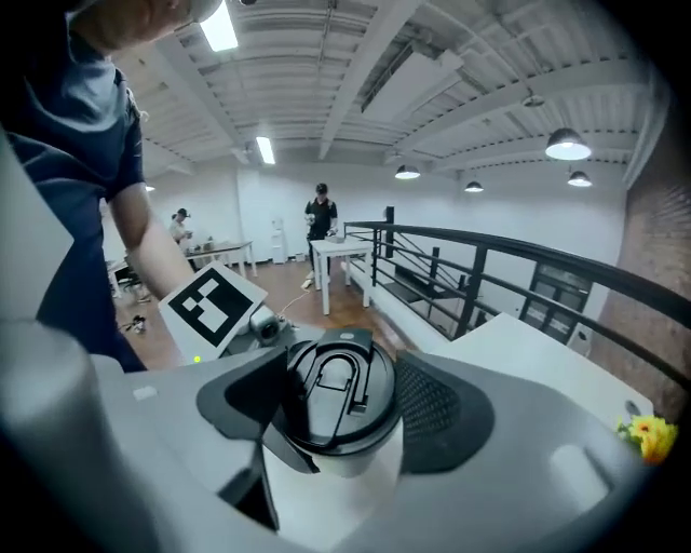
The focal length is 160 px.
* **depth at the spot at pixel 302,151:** 3.31 m.
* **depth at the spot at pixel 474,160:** 2.82 m.
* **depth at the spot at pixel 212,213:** 3.13 m.
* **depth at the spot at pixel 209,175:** 2.88 m.
